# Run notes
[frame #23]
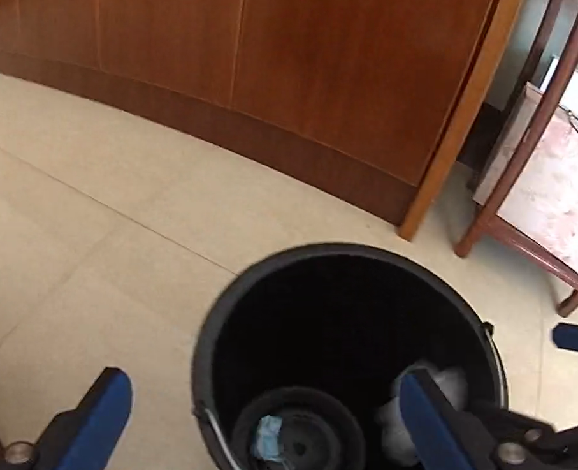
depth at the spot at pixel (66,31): 77.4 cm.
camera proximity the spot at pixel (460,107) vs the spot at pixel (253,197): The spot at pixel (460,107).
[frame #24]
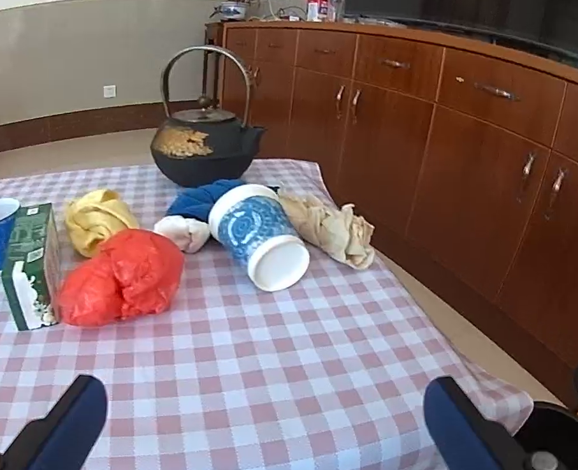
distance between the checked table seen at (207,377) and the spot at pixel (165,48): 269.4 cm.
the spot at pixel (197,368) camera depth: 24.8 cm.
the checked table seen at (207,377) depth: 24.3 cm.
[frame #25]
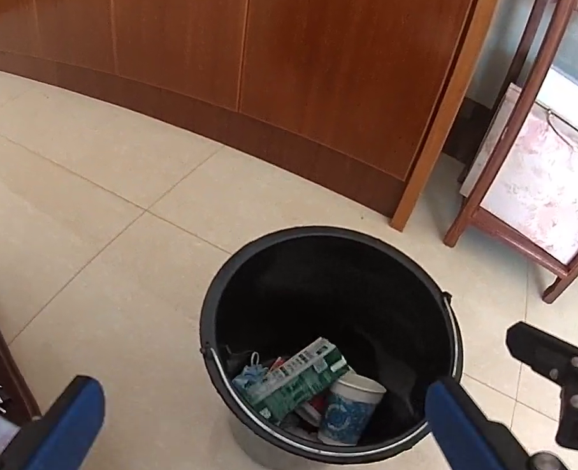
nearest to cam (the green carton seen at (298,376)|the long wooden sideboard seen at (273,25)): The green carton.
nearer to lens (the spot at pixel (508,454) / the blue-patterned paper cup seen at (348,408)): The spot at pixel (508,454).
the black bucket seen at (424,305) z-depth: 38.9 cm.
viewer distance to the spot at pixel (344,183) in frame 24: 145.8 cm.
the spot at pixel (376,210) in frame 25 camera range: 82.3 cm.
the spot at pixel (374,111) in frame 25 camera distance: 67.6 cm.
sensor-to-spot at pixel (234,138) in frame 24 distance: 49.4 cm.
